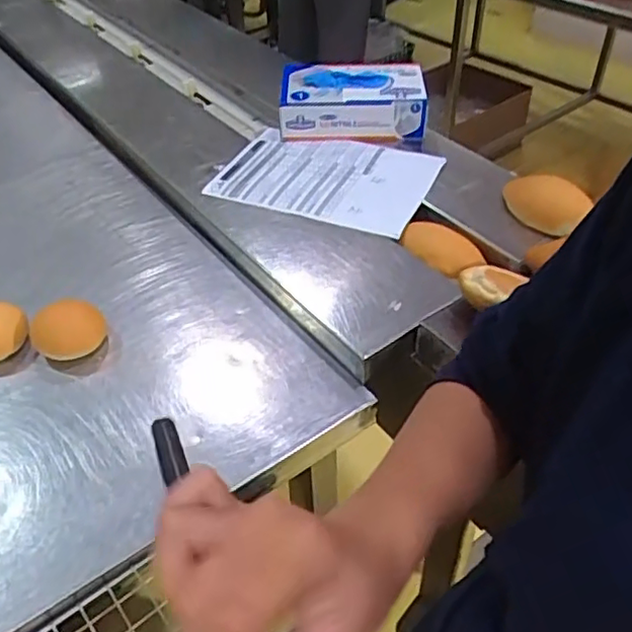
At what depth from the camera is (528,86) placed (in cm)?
235.6

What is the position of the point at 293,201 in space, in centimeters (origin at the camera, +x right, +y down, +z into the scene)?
(-3.1, -15.6, 86.5)

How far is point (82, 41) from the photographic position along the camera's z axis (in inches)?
58.62

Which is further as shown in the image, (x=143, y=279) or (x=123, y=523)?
(x=143, y=279)

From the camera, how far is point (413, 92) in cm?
92.3

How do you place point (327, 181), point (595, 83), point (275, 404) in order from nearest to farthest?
point (275, 404) → point (327, 181) → point (595, 83)

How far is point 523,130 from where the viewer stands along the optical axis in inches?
92.38

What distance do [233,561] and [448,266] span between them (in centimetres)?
60.0

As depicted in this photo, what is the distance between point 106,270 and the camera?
2.809ft

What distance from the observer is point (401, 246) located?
2.606 feet

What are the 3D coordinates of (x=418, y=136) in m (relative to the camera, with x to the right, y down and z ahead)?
(0.152, -0.266, 0.944)

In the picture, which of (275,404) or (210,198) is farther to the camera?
(210,198)

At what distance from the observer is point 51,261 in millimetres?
861

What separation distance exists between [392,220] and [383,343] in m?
0.214

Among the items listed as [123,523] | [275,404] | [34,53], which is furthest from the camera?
[34,53]

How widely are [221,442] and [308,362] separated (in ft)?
0.451

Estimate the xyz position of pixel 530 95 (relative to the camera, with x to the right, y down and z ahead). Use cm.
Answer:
(78.9, -81.1, 234.8)

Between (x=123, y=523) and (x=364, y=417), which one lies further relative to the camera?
(x=364, y=417)

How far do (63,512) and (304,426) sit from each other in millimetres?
244

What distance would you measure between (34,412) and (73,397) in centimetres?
4.1

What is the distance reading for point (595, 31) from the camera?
2468 mm

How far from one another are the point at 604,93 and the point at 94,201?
2.047 m

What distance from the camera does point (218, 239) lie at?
0.877 meters
